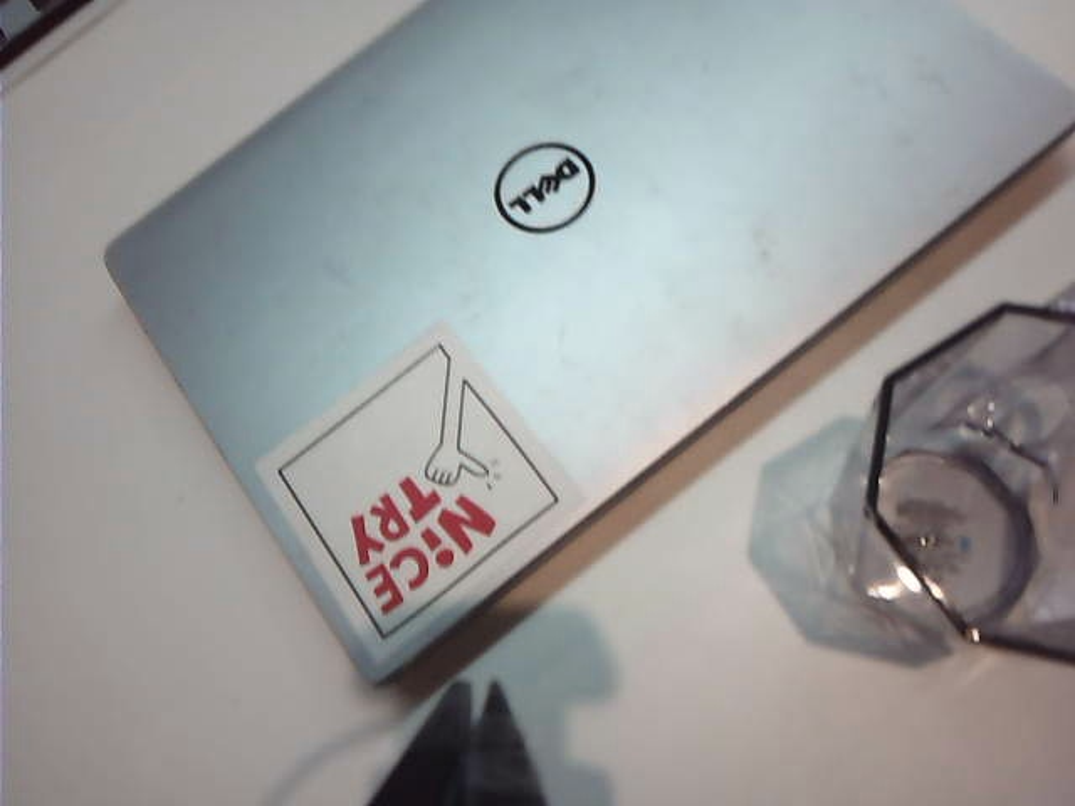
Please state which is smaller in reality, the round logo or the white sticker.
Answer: the round logo
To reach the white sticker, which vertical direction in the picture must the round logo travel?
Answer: down
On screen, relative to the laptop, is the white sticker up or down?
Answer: down
